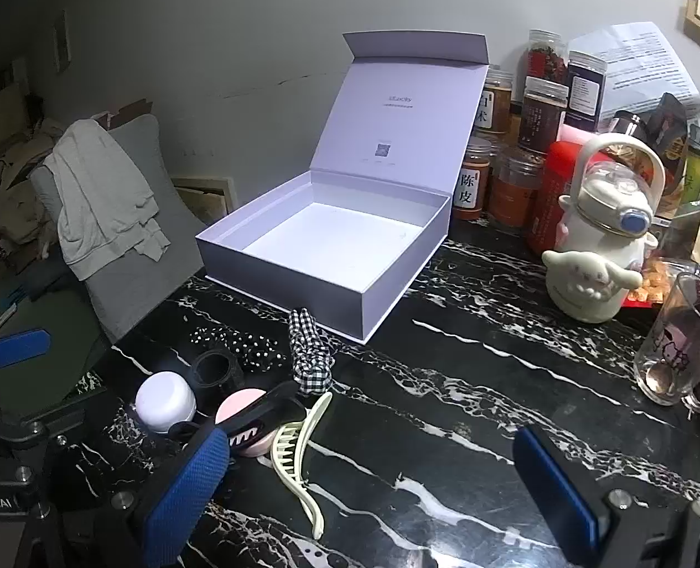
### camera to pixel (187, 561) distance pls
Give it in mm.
Approx. 151mm

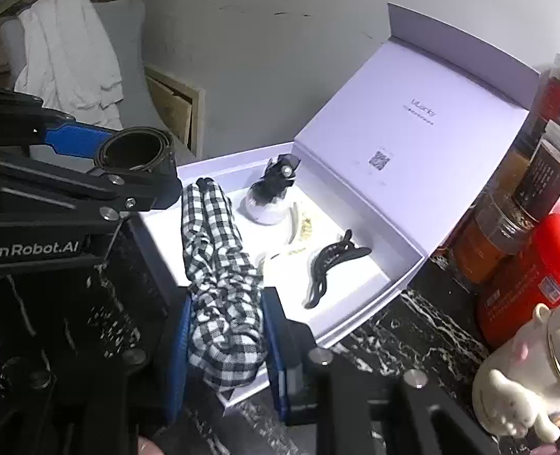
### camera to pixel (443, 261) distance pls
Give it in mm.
Approx. 391mm

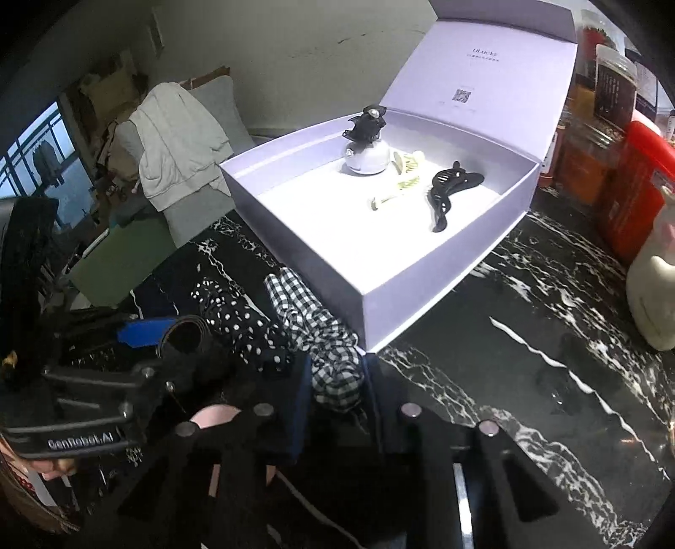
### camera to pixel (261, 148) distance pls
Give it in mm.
Approx. 238mm

